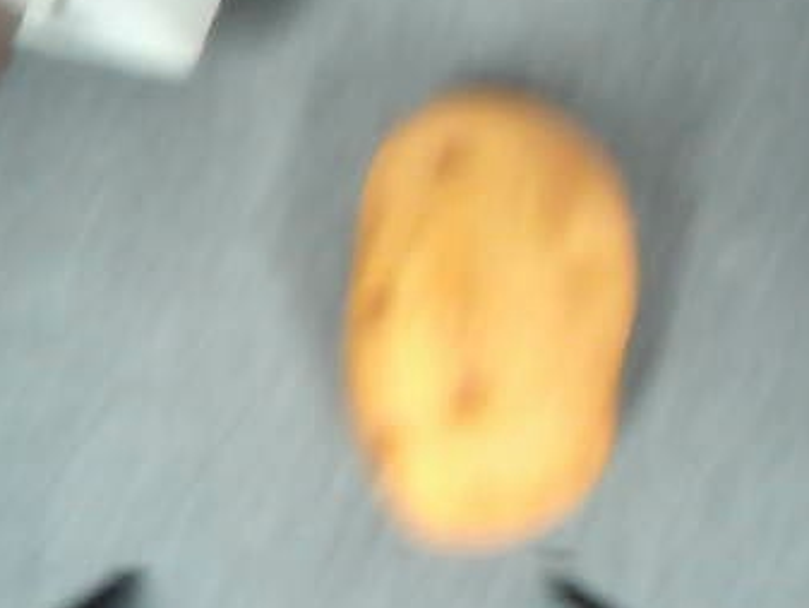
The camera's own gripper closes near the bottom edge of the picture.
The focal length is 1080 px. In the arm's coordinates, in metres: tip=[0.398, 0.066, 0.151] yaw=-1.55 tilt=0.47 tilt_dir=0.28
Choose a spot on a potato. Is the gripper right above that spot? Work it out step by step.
Potato: pixel (495, 320)
Spot straight below the gripper: (418, 530)
Error right in the image ≈ 0.019 m
Error up in the image ≈ 0.046 m
Image right, in the arm's axes = (cos(yaw), sin(yaw)) = (cos(-1.55), sin(-1.55)) = (0.021, -1.000)
Image up, in the arm's axes = (-sin(yaw), cos(yaw)) = (1.000, 0.021)
Move = error right * image right + error up * image up = 0.019 * (0.021, -1.000) + 0.046 * (1.000, 0.021) = (0.046, -0.018) m
New position = tip + move = (0.398, 0.066) + (0.046, -0.018) = (0.444, 0.048) m
Distance to move = sqrt(0.046^2 + (-0.018)^2) = 0.049 m
Lined up (within 0.02 m)? 0.049 >= 0.02, so no
